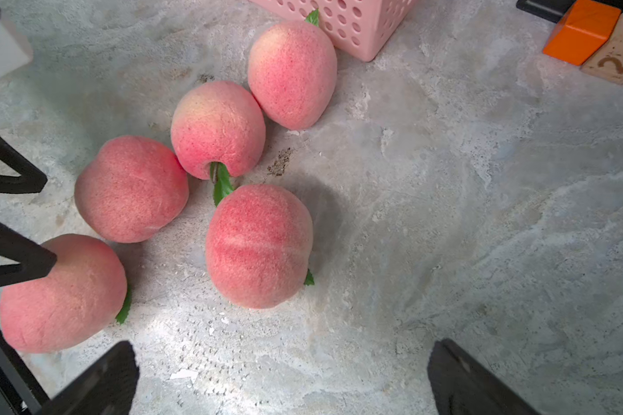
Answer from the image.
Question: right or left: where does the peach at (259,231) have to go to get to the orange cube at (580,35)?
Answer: right

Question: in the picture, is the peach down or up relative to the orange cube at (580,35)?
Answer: down

